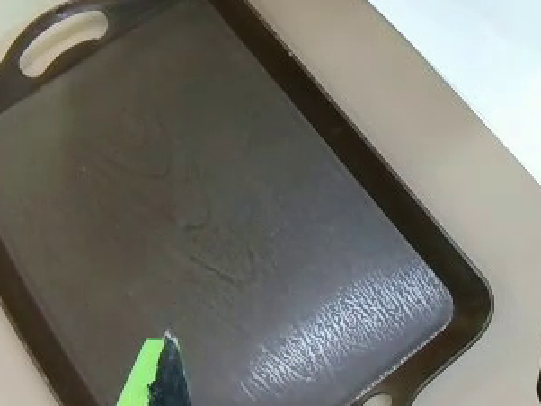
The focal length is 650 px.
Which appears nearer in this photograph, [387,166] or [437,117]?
[387,166]

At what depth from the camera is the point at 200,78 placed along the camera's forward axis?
1.693ft

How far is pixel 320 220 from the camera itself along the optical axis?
0.476 m

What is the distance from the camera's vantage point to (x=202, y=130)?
1.645 ft

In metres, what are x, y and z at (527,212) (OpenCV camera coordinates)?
(0.198, 0.010, 0.476)

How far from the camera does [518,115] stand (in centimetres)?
50.1

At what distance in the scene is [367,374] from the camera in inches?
17.34

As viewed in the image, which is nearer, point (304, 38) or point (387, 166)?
point (387, 166)

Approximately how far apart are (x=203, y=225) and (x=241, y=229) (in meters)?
0.028

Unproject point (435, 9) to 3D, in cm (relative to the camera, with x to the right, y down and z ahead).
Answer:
(14.3, -16.8, 53.5)

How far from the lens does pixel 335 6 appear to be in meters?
0.539

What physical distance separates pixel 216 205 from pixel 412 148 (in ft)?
0.518

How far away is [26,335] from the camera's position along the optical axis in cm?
43.6

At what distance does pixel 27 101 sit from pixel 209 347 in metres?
0.253

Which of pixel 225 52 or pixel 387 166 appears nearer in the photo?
pixel 387 166

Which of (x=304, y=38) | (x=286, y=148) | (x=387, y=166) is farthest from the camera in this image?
(x=304, y=38)

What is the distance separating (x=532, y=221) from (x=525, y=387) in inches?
5.04

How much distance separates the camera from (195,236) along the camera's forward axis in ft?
1.561

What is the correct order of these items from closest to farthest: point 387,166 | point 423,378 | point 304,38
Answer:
point 423,378
point 387,166
point 304,38

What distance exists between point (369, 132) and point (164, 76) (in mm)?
172

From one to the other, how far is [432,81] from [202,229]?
0.723 feet

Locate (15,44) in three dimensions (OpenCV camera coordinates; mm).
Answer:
(-216, -128, 504)

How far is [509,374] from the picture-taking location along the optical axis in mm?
439
